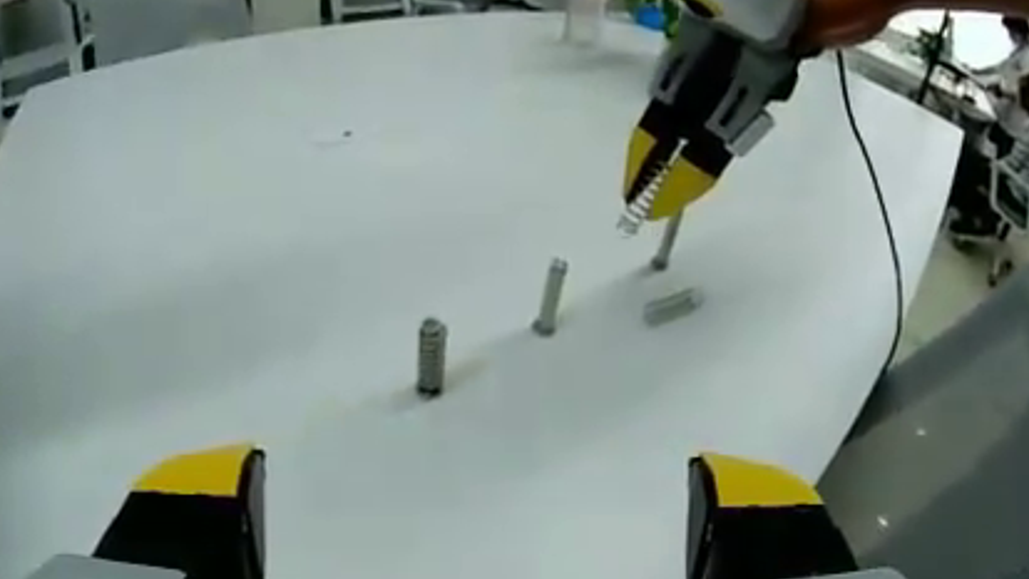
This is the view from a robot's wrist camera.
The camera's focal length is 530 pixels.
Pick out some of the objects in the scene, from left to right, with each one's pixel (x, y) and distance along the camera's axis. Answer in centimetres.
metal cylinder: [433, 334], 28.1 cm
metal cylinder: [545, 324], 36.0 cm
metal cylinder: [657, 311], 38.6 cm

